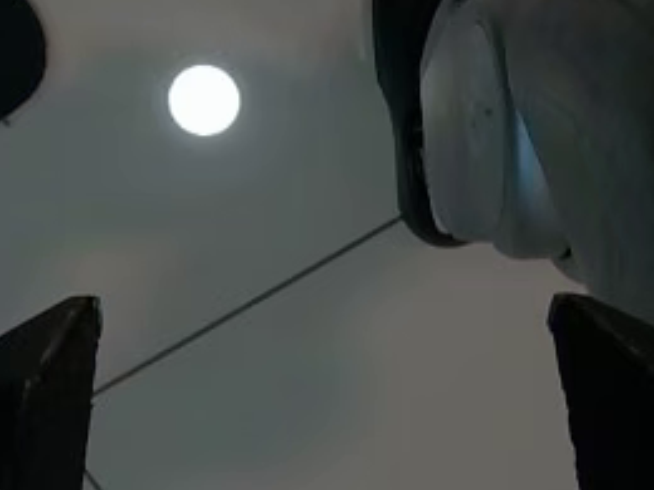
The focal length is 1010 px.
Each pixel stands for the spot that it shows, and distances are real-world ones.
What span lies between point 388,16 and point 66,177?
21.9cm

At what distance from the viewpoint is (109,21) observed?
23.08 inches

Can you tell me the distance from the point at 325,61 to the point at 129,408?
262mm

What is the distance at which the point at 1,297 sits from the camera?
0.634m

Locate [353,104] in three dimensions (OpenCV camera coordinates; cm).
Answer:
(1.5, -8.6, 61.3)

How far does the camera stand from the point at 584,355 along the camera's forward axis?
10.4 cm

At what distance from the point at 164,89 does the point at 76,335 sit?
20.32 inches

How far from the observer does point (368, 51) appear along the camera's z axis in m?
0.604

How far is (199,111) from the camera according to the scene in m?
0.608

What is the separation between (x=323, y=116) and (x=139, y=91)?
113 mm

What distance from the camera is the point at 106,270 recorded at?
2.079 feet

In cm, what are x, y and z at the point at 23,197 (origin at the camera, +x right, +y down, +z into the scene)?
(-19.0, -3.0, 61.5)

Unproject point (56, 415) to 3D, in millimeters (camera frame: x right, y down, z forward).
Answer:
(-25, 16, 93)

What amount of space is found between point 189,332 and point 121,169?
11.6 centimetres

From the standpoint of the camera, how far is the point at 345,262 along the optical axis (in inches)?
25.26

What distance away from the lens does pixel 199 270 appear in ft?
2.093

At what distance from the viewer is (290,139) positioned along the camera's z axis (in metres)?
0.617
